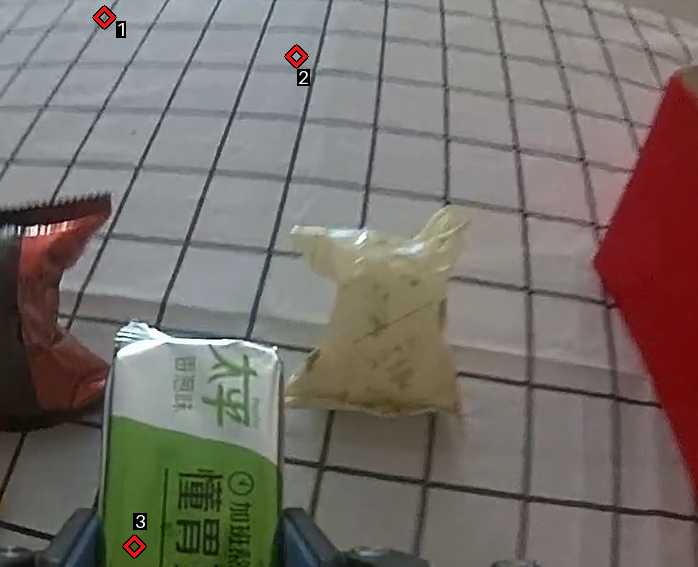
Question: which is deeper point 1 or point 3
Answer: point 1

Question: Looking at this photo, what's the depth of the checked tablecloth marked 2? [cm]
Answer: 38.6

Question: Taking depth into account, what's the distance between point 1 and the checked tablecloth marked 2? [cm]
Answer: 14.9

